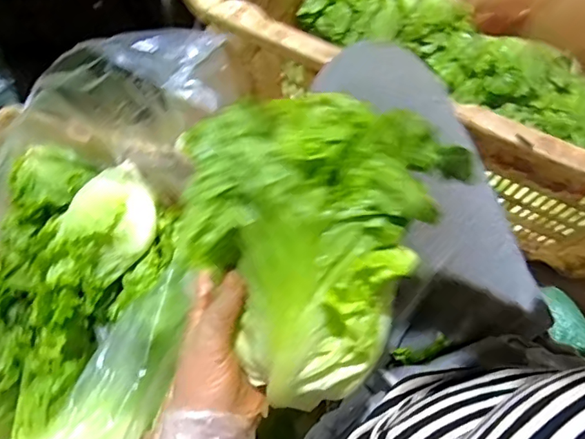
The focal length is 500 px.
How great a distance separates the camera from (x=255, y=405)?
0.335m

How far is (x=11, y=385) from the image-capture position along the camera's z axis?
580mm

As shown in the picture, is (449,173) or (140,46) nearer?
(449,173)

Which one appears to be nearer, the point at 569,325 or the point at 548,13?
the point at 569,325

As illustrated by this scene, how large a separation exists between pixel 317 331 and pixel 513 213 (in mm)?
460

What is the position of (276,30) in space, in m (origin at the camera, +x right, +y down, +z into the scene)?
(-0.017, -0.196, 0.520)

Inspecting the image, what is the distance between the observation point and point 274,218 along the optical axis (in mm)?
262

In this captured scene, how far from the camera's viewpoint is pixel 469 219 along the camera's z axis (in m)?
0.418

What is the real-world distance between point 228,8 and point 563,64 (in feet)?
1.950

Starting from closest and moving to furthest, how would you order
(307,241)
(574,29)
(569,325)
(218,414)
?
(307,241), (218,414), (569,325), (574,29)

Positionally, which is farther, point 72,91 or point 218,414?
point 72,91

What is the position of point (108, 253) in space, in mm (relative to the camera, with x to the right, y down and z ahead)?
(-199, 37, 540)

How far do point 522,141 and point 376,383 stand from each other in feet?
0.843

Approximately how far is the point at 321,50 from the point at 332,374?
342 millimetres

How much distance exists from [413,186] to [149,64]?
0.269 metres

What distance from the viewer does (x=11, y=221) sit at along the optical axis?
23.27 inches

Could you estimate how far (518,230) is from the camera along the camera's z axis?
67.6cm

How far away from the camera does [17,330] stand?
1.903 ft

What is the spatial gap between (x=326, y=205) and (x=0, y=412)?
0.536 m

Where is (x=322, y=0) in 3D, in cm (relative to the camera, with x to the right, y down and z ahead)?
(5.0, -36.8, 84.2)

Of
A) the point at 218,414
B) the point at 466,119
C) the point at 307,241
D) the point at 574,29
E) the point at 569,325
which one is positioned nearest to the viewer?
the point at 307,241

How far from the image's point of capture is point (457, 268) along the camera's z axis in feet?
1.373

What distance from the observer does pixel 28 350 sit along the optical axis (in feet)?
1.895
